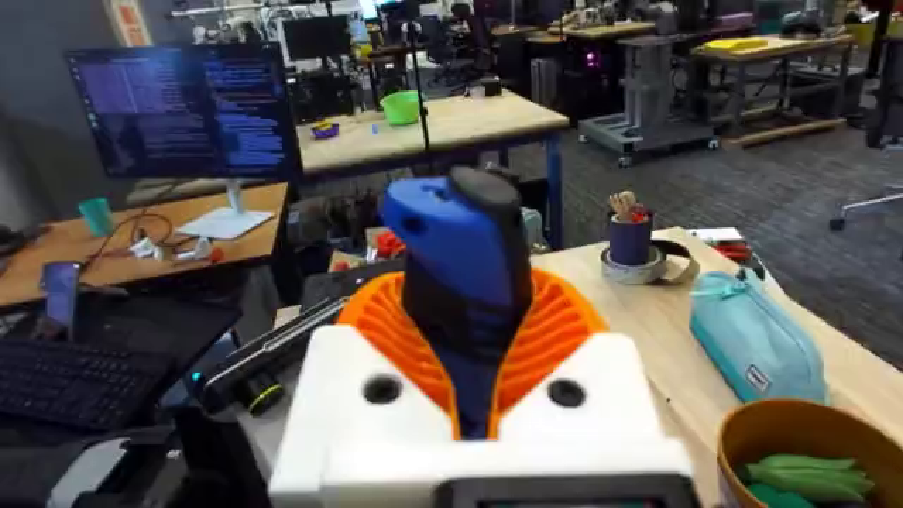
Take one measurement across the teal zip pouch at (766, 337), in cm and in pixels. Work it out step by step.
Physical size ≈ 10.3 cm
Edge pixels: (718, 372), (793, 319)
Size in the image = √((793 - 718)² + (372 - 319)²) = 92 px
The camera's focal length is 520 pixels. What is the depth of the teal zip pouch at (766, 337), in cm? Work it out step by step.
Distance from the camera = focal length · physical size / size in the image = 520 · 10.3 / 92 = 58.2 cm
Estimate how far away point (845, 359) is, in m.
0.63
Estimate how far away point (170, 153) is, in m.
1.24
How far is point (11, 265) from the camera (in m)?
1.22
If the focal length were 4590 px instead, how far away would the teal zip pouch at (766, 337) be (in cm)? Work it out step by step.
Distance from the camera = focal length · physical size / size in the image = 4590 · 10.3 / 92 = 513.9 cm
